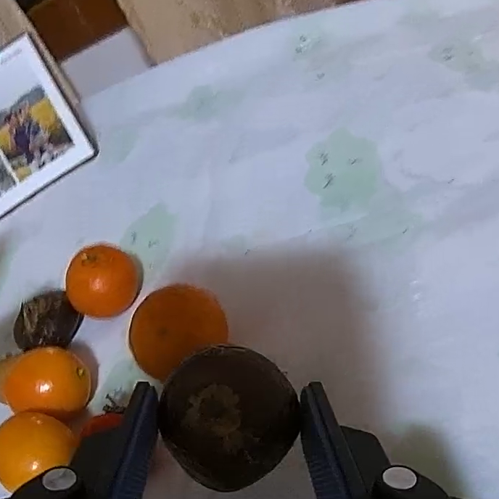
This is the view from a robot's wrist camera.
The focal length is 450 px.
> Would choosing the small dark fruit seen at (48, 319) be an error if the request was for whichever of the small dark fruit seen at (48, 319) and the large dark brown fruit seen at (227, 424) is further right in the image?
yes
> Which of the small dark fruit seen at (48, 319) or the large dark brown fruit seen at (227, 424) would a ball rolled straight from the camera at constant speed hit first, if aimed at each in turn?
the large dark brown fruit
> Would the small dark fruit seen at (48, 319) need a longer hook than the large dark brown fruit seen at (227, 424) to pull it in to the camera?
yes
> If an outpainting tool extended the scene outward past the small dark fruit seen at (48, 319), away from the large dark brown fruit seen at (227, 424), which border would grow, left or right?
left
